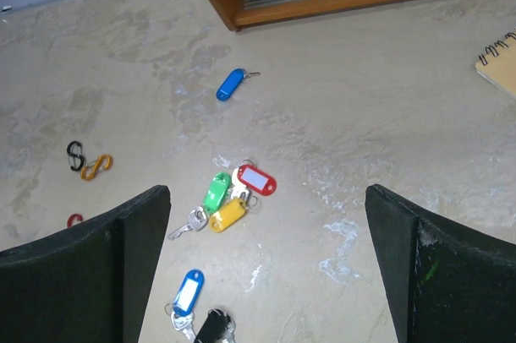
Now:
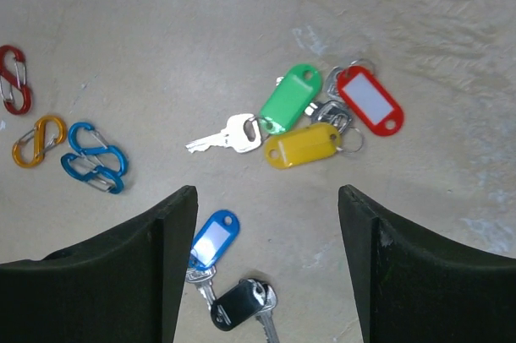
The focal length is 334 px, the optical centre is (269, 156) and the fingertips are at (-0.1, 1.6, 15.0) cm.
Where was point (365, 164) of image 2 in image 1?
[263, 213]
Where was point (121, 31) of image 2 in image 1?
[131, 188]
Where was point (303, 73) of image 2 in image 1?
[220, 177]
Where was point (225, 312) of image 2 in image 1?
[201, 342]
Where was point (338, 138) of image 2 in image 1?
[244, 203]
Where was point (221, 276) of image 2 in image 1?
[197, 318]
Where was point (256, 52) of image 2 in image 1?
[197, 176]
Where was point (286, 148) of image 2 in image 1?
[220, 217]
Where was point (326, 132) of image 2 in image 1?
[237, 202]
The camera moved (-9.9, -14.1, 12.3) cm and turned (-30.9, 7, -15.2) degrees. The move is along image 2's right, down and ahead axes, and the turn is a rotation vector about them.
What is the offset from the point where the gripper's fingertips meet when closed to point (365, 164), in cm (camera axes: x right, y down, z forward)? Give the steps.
In image 1: (263, 213)
Lens distortion: small
Without the rotation = (263, 213) rotated by (30.9, -7, 15.2) degrees = (229, 18)
Disparity in y = 18 - 164 = -146 px
Pixels from centre = 18 - 156 = -138 px
Depth = (focal length × move down - pixels from centre × move ahead) / disparity = (334 × (-14.1) - (-138) × 12.3) / (-146) = (-4709.4 - (-1697.4)) / (-146) = -3012 / (-146) = 20.6 cm
Right of the camera = (x - centre x) × depth / focal length = (365 - 269) × 20.6 / 334 = 5.9 cm
Down from the camera = (y - centre y) × depth / focal length = (164 - 156) × 20.6 / 334 = 0.5 cm
From the fingertips = (right, down, depth) - fingertips = (5.9, 0.5, 20.6) - (-0.1, 1.6, 15.0) = (6.0, -1.1, 5.6) cm
If I closed now, would that point be between the fingertips? no
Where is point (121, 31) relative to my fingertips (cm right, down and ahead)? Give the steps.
In image 1: (131, 188)
Lens distortion: small
Without the rotation = (131, 188) rotated by (30.9, -7, 15.2) degrees = (79, -60)
Disparity in y = -60 - 31 = -91 px
Pixels from centre = -60 - 156 = -216 px
Depth = (focal length × move down - pixels from centre × move ahead) / disparity = (334 × (-14.1) - (-216) × 12.3) / (-91) = (-4709.4 - (-2656.8)) / (-91) = -2052.6 / (-91) = 22.6 cm
Right of the camera ≈ -10.1 cm
Down from the camera ≈ -8.5 cm
From the fingertips = (right, down, depth) - fingertips = (-10.1, -8.5, 22.6) - (-0.1, 1.6, 15.0) = (-10.0, -10.1, 7.6) cm
If I closed now, would that point be between the fingertips? no
